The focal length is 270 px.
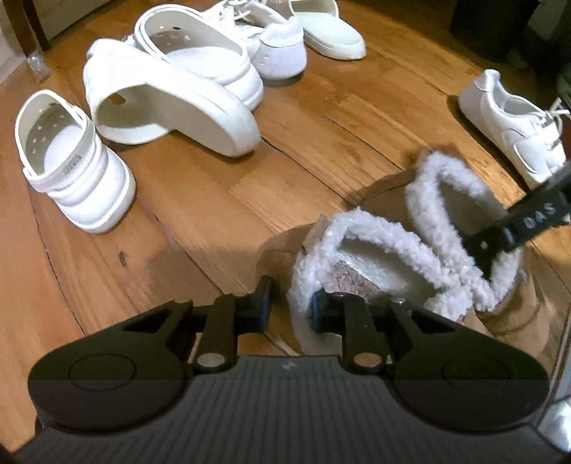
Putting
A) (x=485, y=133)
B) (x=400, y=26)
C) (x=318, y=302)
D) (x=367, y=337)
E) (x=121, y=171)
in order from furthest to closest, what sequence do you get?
(x=400, y=26) → (x=485, y=133) → (x=121, y=171) → (x=318, y=302) → (x=367, y=337)

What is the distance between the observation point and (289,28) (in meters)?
0.24

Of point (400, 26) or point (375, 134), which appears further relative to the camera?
point (400, 26)

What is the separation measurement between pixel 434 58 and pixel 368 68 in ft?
0.62

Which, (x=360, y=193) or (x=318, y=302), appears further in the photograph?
(x=360, y=193)

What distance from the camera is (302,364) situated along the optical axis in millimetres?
61

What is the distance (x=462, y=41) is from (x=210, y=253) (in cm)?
68.4

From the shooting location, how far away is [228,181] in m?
0.24

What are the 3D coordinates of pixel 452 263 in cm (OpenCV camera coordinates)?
(9.8, 2.1, 13.9)

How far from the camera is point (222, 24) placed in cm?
24.4

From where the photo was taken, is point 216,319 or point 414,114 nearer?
point 216,319

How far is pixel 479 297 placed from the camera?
0.14 meters

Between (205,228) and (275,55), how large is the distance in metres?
0.20

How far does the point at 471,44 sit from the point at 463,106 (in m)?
0.33

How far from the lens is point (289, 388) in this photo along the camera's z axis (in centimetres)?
5.2

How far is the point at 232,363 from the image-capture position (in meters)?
0.06

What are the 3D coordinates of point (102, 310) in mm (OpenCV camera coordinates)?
(-164, 72, 182)

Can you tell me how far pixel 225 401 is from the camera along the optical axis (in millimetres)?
47

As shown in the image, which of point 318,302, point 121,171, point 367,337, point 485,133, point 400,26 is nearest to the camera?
point 367,337

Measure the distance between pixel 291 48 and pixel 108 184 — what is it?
233 mm

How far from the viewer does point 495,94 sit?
0.24 metres

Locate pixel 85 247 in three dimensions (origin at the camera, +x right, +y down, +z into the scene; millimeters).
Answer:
(-199, 19, 201)

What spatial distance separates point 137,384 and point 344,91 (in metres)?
0.34
